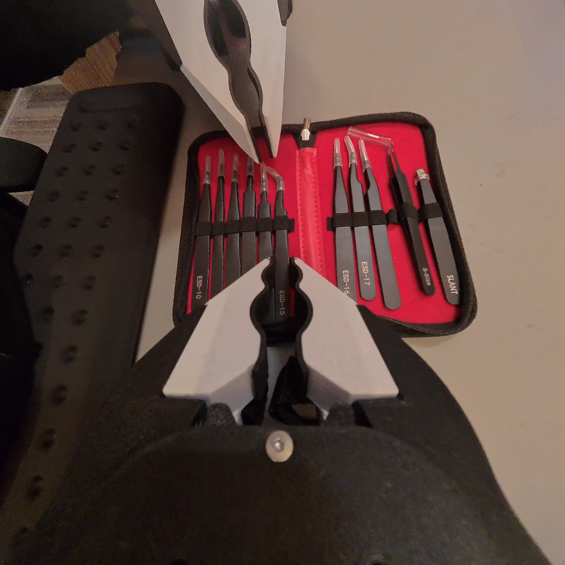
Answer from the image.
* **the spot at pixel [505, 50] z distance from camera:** 19.7 cm.
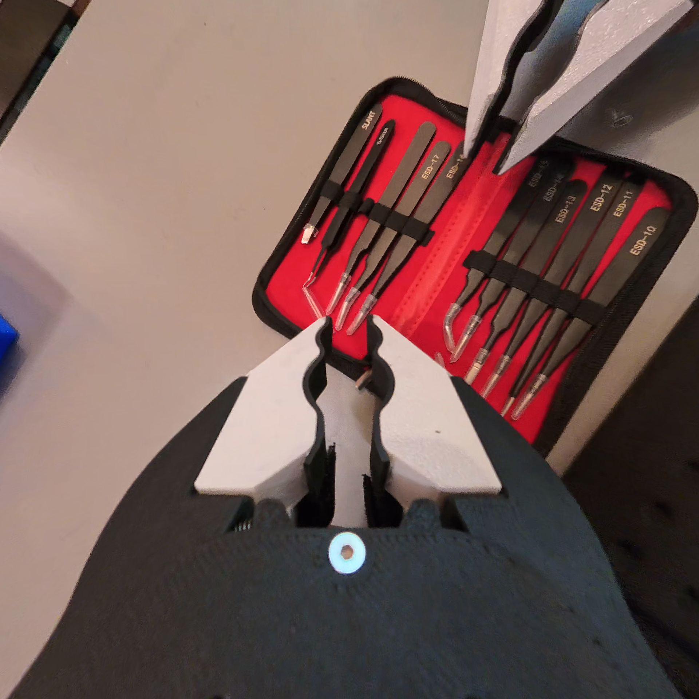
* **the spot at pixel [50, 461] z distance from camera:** 21.4 cm.
